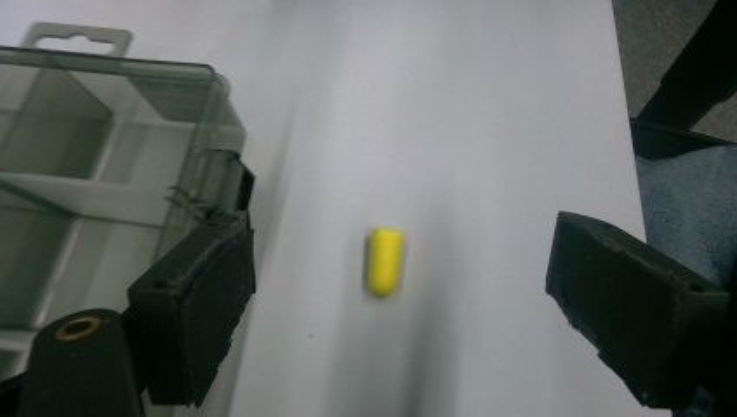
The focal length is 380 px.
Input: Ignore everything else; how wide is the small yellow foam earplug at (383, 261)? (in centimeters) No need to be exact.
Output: Approx. 1 cm
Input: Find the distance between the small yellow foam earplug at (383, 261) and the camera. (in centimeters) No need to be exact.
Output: Approx. 14 cm
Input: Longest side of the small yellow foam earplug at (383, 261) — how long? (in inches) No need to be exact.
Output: Approx. 1 in
